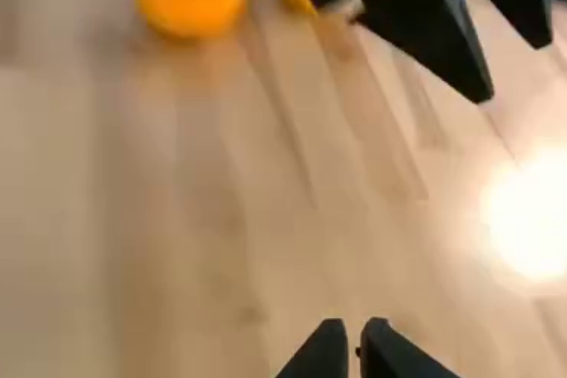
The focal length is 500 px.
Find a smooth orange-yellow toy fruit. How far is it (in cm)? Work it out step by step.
Position in the image: (190, 13)
Edges: (143, 13), (239, 13)
Size in the image = 239 - 143 = 96 px
Physical size: about 6.7 cm
Distance from the camera = focal length * physical size / size in the image = 500 * 6.7 / 96 = 34.9 cm
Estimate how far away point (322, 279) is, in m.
0.278
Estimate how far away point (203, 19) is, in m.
0.335
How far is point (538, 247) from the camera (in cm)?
35.6
